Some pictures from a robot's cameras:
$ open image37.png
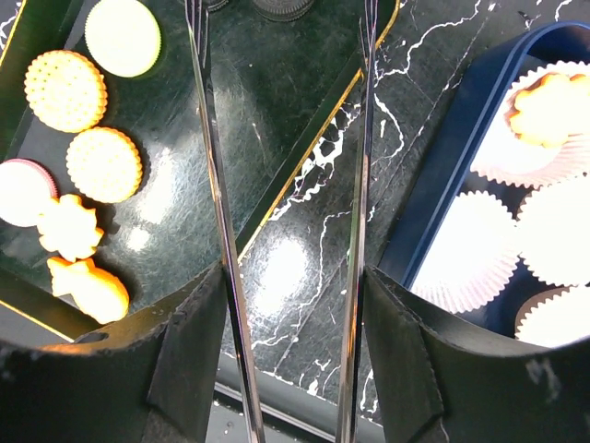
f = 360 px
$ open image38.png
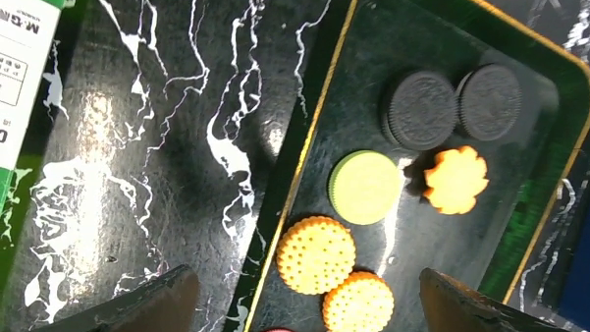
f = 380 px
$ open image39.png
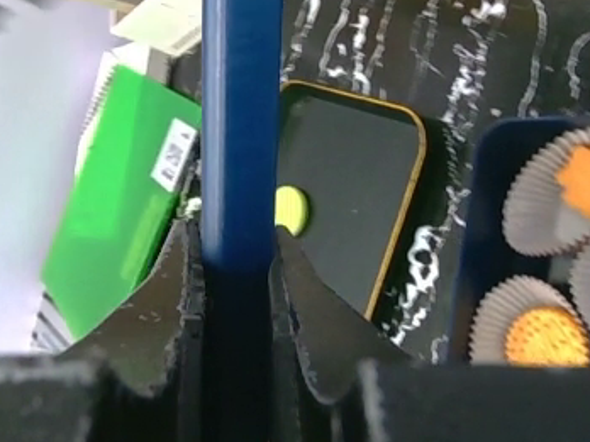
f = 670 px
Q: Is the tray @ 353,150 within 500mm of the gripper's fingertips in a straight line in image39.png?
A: yes
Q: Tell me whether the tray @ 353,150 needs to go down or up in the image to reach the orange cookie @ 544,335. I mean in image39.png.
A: down
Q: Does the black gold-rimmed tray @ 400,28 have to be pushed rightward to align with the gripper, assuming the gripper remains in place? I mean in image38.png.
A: no
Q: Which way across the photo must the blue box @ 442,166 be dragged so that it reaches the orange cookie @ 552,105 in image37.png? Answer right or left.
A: right
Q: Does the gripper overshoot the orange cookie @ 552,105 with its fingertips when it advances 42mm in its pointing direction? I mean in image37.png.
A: no
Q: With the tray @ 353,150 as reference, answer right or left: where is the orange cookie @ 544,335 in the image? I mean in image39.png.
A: right
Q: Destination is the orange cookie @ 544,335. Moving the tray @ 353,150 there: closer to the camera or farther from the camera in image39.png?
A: closer
